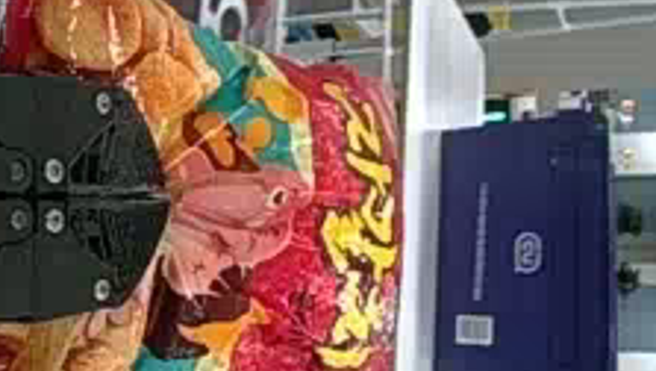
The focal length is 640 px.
(1) please estimate depth for the purple box at x=528, y=263
Solution: 114.3 cm.
(2) Find the depth of pixel x=466, y=231.
Solution: 122.0 cm.
(3) Depth of pixel x=433, y=228 from the viewer?
Solution: 123.5 cm.
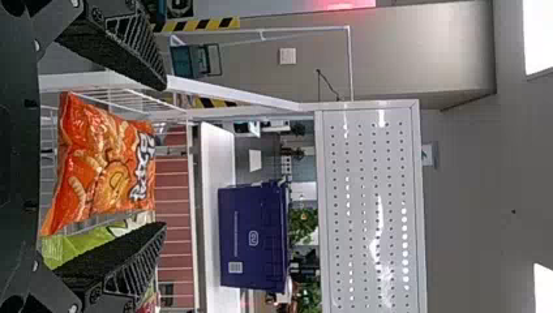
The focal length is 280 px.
(4) please estimate depth for the orange bag at x=103, y=170
Solution: 34.2 cm.
(5) Find the depth of pixel x=427, y=200.
Solution: 320.0 cm.
(6) Depth of pixel x=526, y=31 from the viewer?
Solution: 178.2 cm.
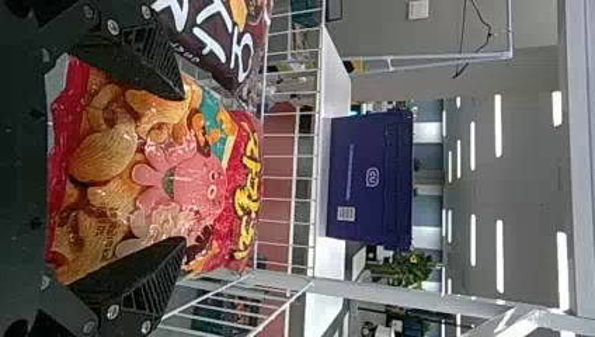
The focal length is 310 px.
(7) please estimate depth for the red bag at x=178, y=184
Solution: 19.7 cm.
(8) Find the depth of pixel x=96, y=197.
Solution: 15.7 cm.
(9) Depth of pixel x=192, y=170 from the viewer?
Solution: 20.9 cm.
